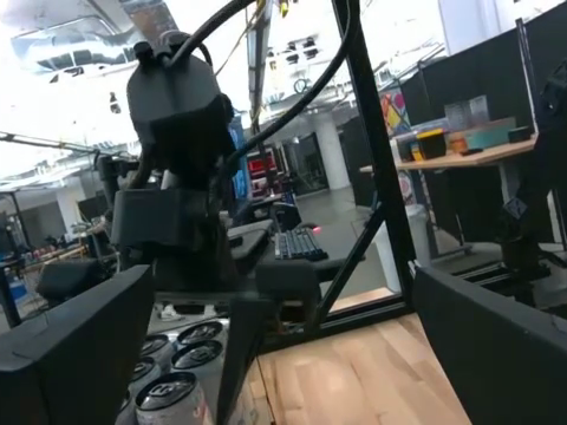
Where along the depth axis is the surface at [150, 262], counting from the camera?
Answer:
about 9.6 inches
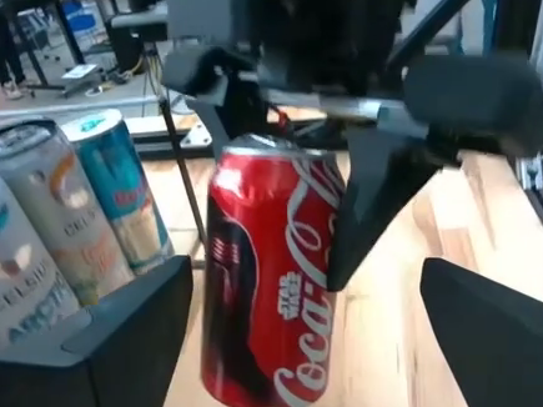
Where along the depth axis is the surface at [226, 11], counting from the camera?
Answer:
about 5.4 inches
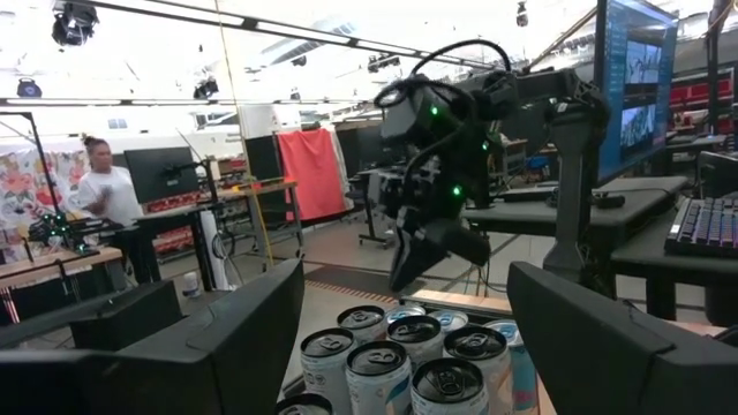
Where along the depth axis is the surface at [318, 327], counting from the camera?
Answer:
about 108.2 inches
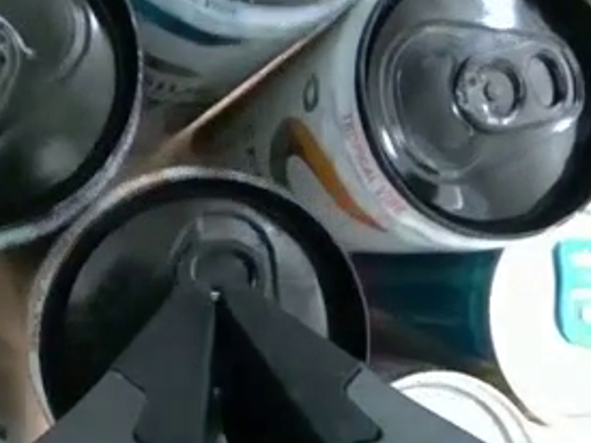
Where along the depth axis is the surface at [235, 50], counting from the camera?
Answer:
about 5.4 inches
